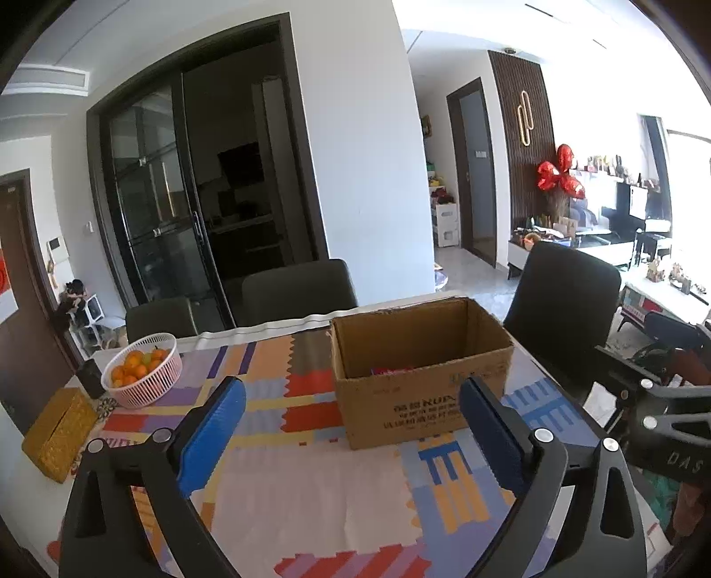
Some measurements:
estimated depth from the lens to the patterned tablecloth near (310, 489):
12.2 inches.
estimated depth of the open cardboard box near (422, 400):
12.5 inches.
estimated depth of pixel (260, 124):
52.1 inches.
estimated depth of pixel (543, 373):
16.3 inches.
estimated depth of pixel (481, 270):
108.0 inches.
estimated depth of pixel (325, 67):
40.0 inches.
